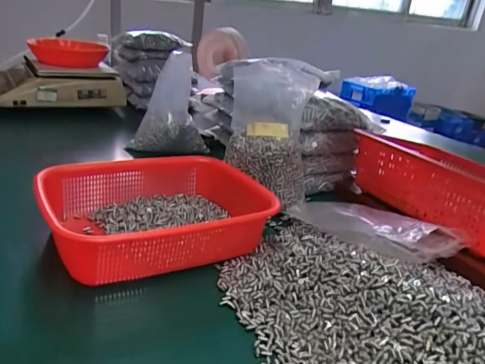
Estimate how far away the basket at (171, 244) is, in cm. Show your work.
Endpoints: (52, 238), (279, 199)
Actual size ≈ 30.5 cm
Size in pixels = sqrt((279 - 52)^2 + (238 - 199)^2) = 230 px
Focal length ≈ 410 px
Distance = focal length * actual size / size in pixels = 410 * 30.5 / 230 = 54.4 cm
